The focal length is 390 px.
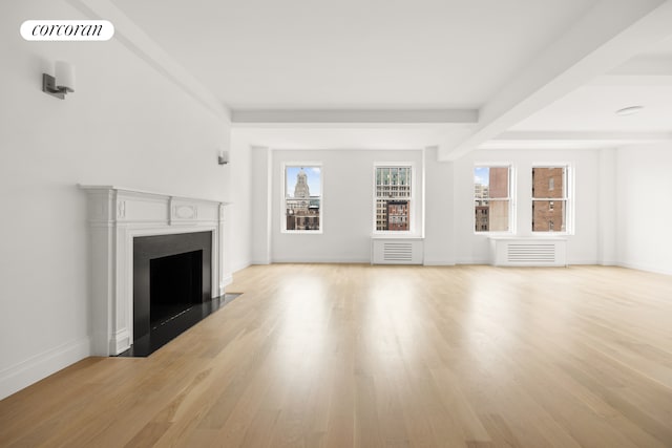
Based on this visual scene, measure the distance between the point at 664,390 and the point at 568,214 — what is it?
7941 millimetres

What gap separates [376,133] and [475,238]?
3603mm

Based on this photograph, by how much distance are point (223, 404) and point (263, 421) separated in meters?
0.30

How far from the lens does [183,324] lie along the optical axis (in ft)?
12.1

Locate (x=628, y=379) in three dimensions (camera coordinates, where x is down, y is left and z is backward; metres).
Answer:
(0.97, -1.83, -2.44)

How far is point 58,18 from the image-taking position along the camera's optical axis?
99.9 inches

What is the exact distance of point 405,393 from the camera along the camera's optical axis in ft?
7.25

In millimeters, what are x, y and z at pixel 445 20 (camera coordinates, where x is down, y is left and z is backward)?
(-1680, -905, -3209)

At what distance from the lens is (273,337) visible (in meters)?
3.28

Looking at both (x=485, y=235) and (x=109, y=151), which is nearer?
(x=109, y=151)

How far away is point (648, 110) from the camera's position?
5945mm

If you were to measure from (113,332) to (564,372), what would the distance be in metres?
3.15

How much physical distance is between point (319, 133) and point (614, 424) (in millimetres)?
6395

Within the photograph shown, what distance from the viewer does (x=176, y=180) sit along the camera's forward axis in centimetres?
420

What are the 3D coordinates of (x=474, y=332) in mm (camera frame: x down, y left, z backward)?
(968, -1236, -3482)

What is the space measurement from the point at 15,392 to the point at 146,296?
1232 millimetres

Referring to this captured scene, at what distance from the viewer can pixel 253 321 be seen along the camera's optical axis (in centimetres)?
380

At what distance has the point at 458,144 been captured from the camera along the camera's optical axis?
6980 millimetres

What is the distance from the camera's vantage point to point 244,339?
3.23 m

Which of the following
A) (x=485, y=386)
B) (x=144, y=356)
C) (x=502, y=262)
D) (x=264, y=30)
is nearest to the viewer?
(x=485, y=386)

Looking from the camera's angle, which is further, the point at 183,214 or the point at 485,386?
the point at 183,214

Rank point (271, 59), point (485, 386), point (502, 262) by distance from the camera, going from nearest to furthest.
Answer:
point (485, 386)
point (271, 59)
point (502, 262)

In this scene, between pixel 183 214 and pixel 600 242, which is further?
pixel 600 242
